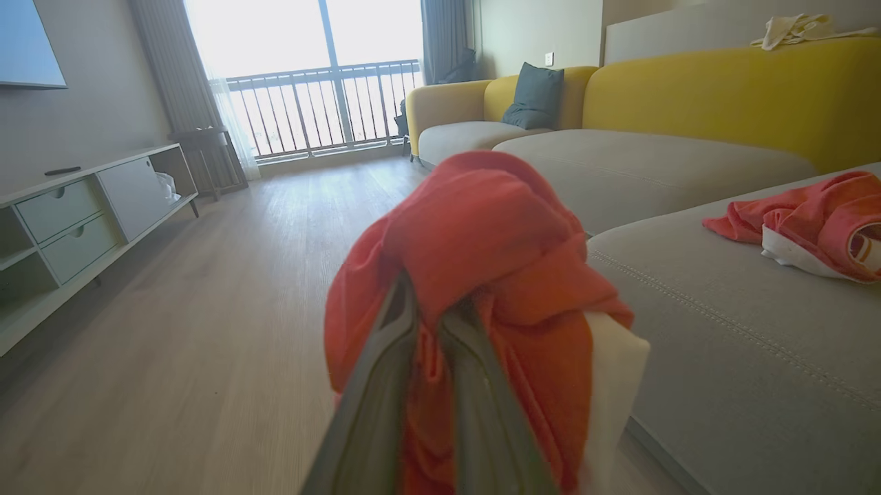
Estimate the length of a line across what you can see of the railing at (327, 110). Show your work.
Actual size ~ 75.2 cm
Endpoints: (323, 68), (332, 148)
Size in pixels = sqrt((332 - 323)**2 + (148 - 68)**2) = 81 px
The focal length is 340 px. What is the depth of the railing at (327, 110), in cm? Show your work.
Distance = focal length * actual size / size in pixels = 340 * 75.2 / 81 = 315.7 cm
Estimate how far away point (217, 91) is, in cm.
280.1
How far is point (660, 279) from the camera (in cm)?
46.3
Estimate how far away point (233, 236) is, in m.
1.82
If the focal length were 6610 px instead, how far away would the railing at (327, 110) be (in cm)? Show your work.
Distance = focal length * actual size / size in pixels = 6610 * 75.2 / 81 = 6136.7 cm
